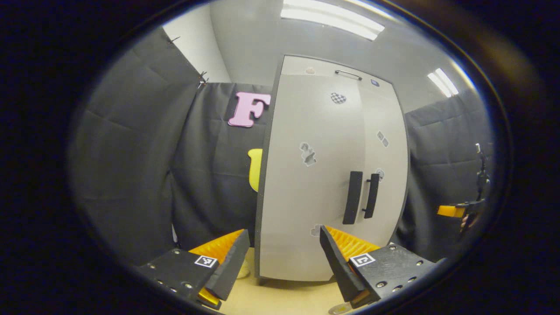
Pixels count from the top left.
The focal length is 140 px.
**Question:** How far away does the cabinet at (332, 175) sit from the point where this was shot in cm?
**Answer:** It's roughly 37.3 centimeters from the lens.

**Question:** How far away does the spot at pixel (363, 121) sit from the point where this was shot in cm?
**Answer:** The spot at pixel (363, 121) sits about 38.7 centimeters away.

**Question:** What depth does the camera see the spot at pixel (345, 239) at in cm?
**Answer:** Somewhere near 10.0 centimeters.

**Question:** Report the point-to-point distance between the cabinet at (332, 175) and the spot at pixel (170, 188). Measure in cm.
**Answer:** I get 98.3 centimeters.

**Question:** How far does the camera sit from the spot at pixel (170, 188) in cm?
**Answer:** Estimated at 72.9 centimeters.

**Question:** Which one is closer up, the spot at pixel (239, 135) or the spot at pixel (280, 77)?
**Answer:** It's the spot at pixel (280, 77).

